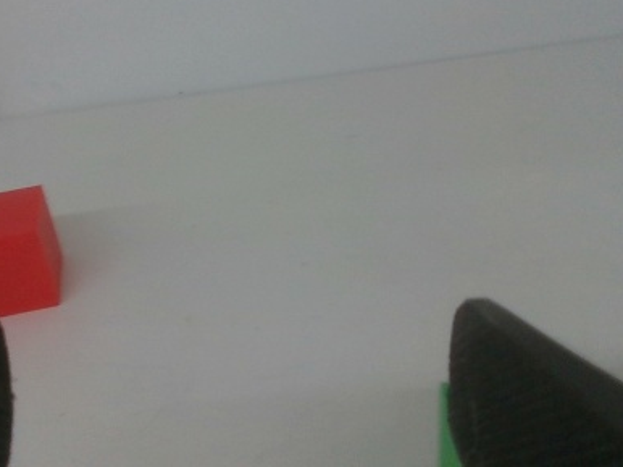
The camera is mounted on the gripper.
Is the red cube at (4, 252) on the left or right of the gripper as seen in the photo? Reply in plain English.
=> For the red cube at (4, 252), it's left.
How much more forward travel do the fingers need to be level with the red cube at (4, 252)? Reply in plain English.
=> About 25.8 cm along the axis.
